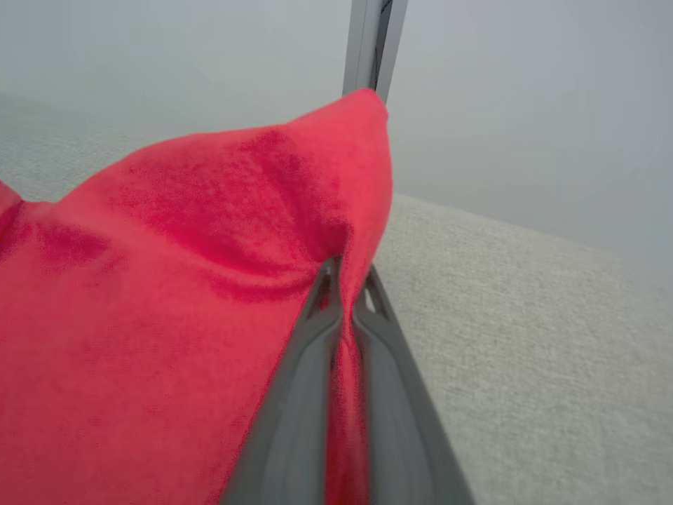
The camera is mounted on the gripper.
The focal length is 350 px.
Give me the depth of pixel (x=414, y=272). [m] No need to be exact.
Estimated at 0.19 meters.
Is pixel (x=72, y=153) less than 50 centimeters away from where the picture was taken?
yes
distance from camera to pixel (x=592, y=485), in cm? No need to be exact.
The depth is 12 centimeters.
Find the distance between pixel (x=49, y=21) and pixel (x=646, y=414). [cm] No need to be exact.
roughly 84 centimeters
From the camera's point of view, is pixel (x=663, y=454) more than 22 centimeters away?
no
